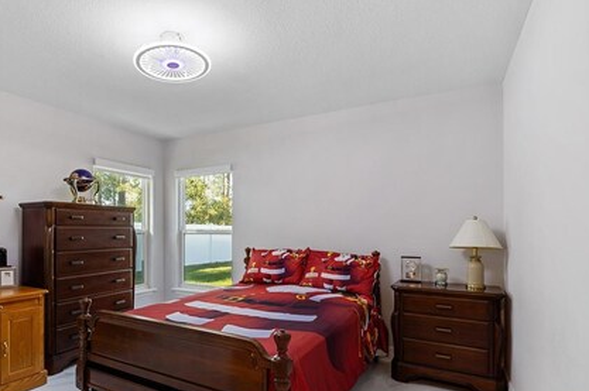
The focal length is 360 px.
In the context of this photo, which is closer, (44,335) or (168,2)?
(168,2)

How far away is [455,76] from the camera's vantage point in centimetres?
325

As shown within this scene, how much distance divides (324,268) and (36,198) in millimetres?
2860

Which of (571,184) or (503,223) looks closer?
(571,184)

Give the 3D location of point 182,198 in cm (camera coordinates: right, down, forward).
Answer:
(-154, 5, 480)

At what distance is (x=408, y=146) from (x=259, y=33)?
188 cm

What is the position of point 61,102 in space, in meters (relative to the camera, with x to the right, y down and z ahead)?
(-2.27, -0.89, 3.34)

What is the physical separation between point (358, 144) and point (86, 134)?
2880 mm

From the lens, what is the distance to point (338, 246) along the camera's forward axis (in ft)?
12.6

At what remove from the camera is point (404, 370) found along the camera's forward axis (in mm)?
2996

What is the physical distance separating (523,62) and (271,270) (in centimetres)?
248

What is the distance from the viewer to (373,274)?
132 inches

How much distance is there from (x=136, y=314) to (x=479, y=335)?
248cm

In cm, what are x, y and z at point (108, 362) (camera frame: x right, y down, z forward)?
(-118, 106, 206)

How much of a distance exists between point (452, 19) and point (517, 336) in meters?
2.08

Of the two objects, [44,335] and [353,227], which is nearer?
[44,335]

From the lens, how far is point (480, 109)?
3.45 metres

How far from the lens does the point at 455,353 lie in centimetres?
287

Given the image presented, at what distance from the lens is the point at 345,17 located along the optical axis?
7.59ft

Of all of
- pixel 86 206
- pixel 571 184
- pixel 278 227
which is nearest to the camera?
pixel 571 184

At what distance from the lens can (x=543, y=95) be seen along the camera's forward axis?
6.66ft

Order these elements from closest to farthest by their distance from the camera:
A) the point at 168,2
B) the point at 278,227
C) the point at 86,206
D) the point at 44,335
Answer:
the point at 168,2
the point at 44,335
the point at 86,206
the point at 278,227

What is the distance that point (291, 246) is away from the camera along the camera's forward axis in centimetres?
408
